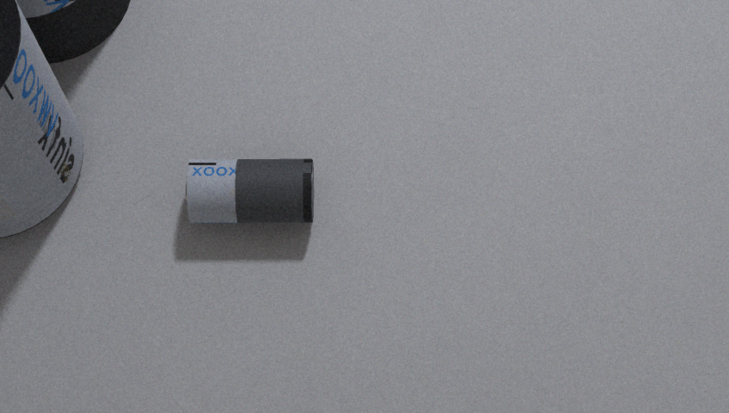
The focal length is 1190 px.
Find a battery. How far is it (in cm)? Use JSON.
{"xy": [250, 190], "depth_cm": 47.3}
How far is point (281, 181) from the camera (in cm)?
47.4
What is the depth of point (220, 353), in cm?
47.5
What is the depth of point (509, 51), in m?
0.524
